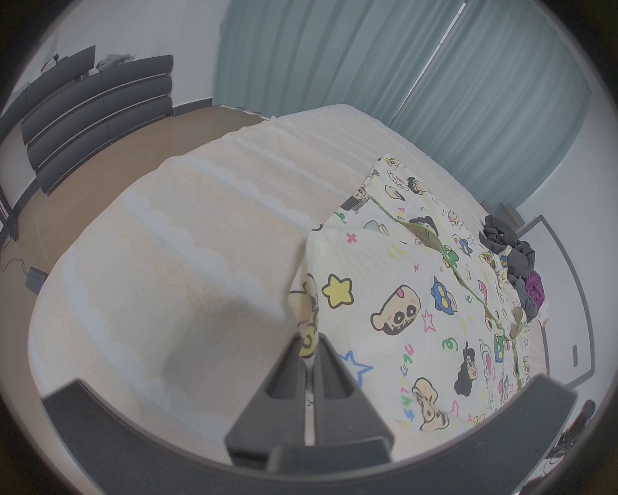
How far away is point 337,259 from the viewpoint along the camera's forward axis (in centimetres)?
10.5

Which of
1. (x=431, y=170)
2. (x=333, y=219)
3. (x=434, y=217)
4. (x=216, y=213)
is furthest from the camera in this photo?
(x=431, y=170)

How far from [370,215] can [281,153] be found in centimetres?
13.8

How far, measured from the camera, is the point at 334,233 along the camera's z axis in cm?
11.5

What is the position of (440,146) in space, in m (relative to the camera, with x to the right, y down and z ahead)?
(1.083, -0.825, 1.005)

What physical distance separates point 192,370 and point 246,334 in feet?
0.109

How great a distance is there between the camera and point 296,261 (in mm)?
115

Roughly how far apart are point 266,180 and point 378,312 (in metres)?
0.149

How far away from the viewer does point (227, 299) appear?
0.085 m

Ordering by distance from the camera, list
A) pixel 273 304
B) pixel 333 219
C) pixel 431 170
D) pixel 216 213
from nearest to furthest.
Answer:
1. pixel 273 304
2. pixel 216 213
3. pixel 333 219
4. pixel 431 170

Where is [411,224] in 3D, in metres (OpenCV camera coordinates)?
(0.136, -0.030, 0.198)

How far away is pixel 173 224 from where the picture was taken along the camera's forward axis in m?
0.097

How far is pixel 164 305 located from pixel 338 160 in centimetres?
27.2

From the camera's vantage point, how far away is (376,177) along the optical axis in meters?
0.250

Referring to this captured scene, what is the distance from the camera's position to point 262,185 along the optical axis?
0.495 feet

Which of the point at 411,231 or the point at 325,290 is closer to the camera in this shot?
the point at 325,290

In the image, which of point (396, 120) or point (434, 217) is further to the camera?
point (396, 120)

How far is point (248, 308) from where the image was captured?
87mm

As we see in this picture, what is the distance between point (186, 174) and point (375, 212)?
0.207 meters

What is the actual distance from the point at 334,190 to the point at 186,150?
1.059 m

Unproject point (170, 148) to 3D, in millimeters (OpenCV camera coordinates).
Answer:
(-826, -596, 722)

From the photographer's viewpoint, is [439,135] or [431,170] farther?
[439,135]

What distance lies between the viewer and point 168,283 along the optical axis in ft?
0.251
